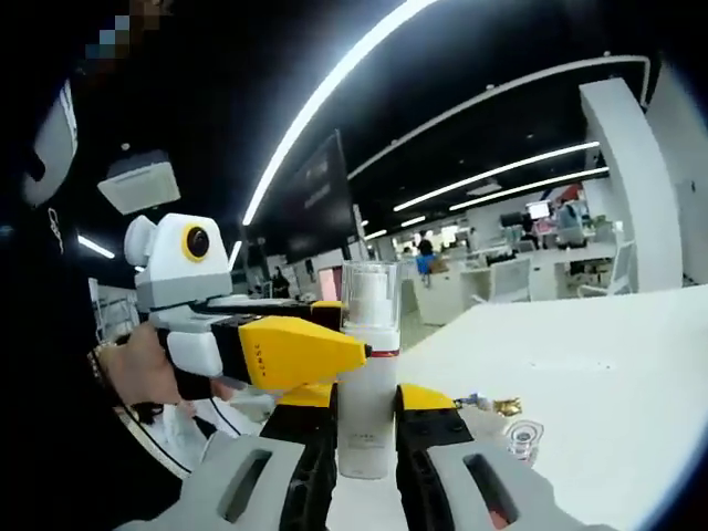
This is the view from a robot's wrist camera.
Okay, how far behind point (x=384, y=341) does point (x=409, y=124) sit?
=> around 103.0 inches
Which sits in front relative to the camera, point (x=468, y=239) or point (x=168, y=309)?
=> point (x=168, y=309)
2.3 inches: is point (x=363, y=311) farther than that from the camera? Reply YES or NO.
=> YES
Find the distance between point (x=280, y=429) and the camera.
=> around 2.5 inches
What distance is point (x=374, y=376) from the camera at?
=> around 3.7 inches
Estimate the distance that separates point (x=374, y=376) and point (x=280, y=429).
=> around 1.8 inches
